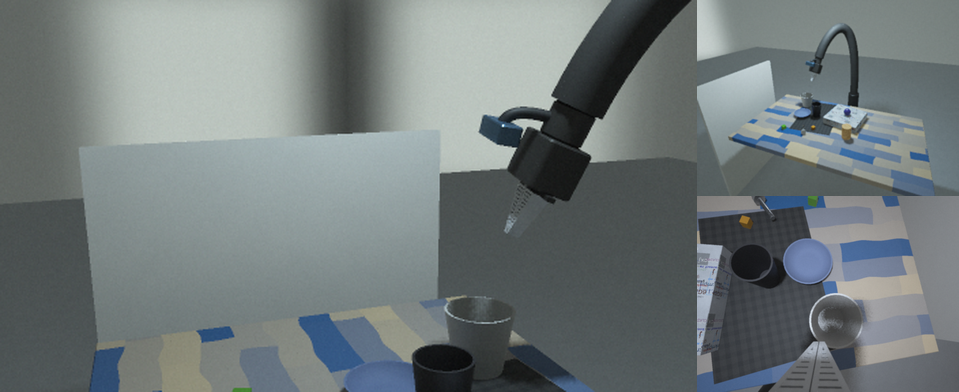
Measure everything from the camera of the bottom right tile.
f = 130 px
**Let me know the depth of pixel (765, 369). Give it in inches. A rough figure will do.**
Estimated at 11 inches.

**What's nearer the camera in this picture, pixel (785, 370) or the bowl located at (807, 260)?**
pixel (785, 370)

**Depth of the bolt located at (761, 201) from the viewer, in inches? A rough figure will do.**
About 13 inches from the camera.

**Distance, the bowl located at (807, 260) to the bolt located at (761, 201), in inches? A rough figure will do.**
Around 7 inches, point to point.

